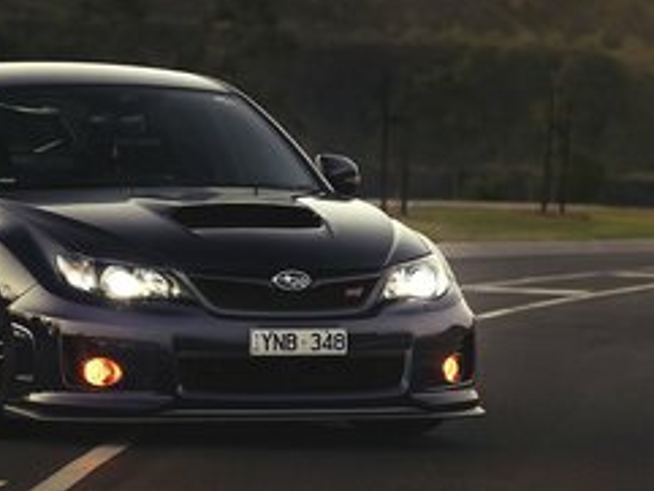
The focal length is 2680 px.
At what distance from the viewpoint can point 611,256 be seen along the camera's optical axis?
36026 mm

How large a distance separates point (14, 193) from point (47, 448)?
1.27 metres

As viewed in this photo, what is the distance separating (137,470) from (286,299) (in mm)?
1036

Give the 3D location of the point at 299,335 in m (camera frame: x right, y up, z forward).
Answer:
(-0.12, -0.39, 11.59)

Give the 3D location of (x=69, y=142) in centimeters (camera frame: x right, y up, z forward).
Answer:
(-125, 50, 1297)

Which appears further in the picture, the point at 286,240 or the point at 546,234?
the point at 546,234

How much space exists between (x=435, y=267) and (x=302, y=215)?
659mm

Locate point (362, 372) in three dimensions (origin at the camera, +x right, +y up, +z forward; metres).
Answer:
(0.15, -0.56, 11.82)

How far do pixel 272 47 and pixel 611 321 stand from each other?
50891 millimetres

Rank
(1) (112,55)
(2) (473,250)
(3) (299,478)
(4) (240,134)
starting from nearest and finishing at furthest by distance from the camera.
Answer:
1. (3) (299,478)
2. (4) (240,134)
3. (2) (473,250)
4. (1) (112,55)

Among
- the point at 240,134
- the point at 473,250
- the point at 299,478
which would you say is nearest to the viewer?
the point at 299,478

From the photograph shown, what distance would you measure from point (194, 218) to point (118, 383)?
853mm

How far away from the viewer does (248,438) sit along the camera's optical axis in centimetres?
1250

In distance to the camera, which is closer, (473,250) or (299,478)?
(299,478)

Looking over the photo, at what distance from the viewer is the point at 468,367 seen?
12.3m

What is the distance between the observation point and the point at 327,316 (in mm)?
11677

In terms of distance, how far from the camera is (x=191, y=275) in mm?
11567

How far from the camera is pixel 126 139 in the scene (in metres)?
13.1

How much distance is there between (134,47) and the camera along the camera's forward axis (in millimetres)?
79024

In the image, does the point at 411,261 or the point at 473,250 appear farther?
the point at 473,250

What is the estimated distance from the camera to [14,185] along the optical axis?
1254 centimetres

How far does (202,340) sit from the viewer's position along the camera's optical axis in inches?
452

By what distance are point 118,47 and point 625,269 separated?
47.2 metres
